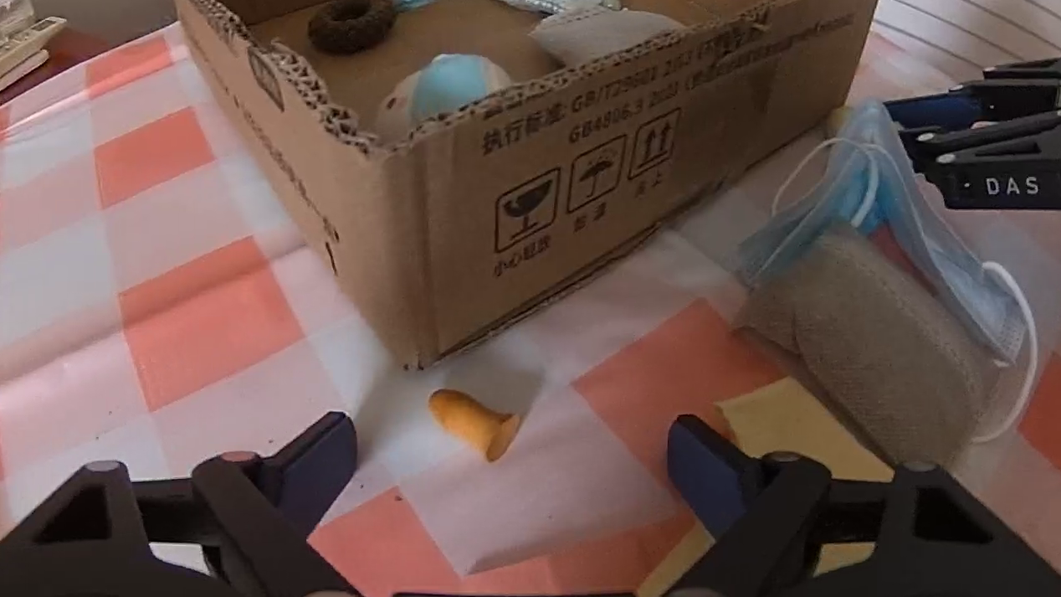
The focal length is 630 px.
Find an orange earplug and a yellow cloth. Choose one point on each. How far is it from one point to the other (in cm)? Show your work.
Orange earplug: at (474, 422), depth ≈ 15.7 cm
Yellow cloth: at (797, 426), depth ≈ 15.2 cm
Offset in the image plane ≈ 8.6 cm
Depth offset = 15.7 − 15.2 = 0.5 cm
Distance = √(offset in the image plane² + depth offset²) = √(8.6² + 0.5²) = 8.6 cm
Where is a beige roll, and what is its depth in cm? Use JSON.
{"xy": [872, 334], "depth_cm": 16.7}
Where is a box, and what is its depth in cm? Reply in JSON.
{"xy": [604, 150], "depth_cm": 16.0}
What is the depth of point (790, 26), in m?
0.187
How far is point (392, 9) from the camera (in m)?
0.278
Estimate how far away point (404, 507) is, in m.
0.148
